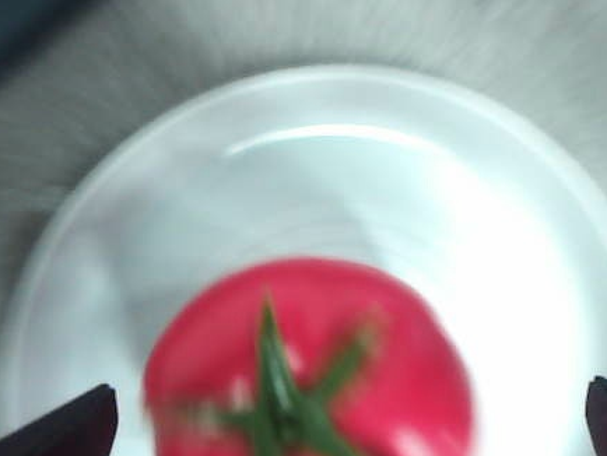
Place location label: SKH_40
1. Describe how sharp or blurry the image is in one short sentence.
The image is noticeably blurry.
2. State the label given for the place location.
SKH_40
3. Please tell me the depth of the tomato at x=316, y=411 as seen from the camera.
5.3 inches
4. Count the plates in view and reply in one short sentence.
There is one plate.
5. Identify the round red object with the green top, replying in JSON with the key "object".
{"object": "tomato"}
